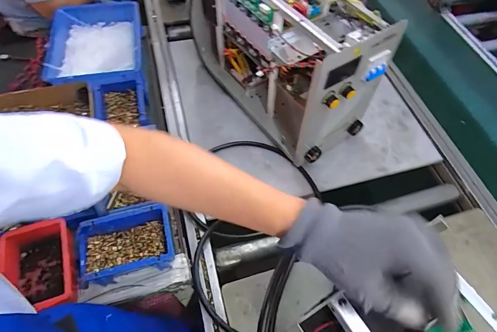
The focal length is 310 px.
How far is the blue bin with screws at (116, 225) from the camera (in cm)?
55.2
